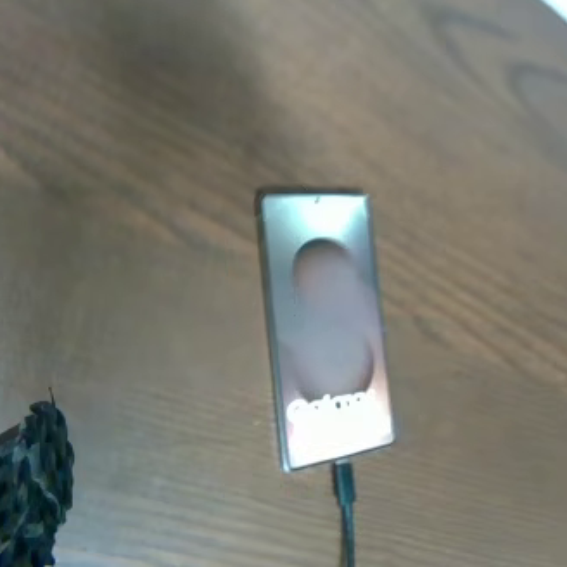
> What's the along-axis gap between the gripper tips and the phone @ (325, 332) (centimeters)? Leave out the unit.
21.6
> From the jaws, how far left or right is the phone @ (325, 332) (centimeters)? Leave out the unit. Positive means right.
-0.9
